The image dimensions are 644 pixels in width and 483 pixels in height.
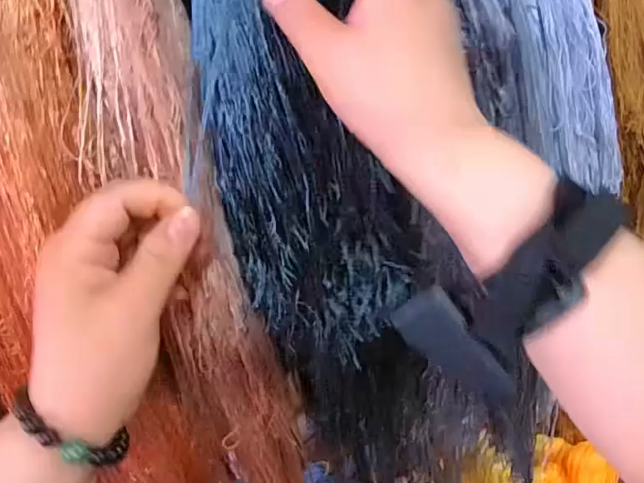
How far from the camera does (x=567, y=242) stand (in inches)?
7.56

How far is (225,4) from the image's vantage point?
0.25 meters

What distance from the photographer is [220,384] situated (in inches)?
13.27

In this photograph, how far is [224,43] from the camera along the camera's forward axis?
25.5 cm

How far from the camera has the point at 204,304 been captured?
0.31m

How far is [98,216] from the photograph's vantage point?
20.9 cm

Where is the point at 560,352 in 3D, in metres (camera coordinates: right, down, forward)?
(0.110, 0.049, 0.213)

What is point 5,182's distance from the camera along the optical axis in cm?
24.5

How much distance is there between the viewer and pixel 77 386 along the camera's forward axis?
195 mm

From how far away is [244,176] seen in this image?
278 millimetres
